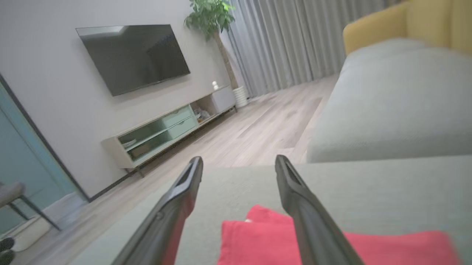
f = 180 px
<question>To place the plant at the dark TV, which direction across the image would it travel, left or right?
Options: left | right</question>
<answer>left</answer>
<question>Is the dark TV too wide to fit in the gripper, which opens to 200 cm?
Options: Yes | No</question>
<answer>No</answer>
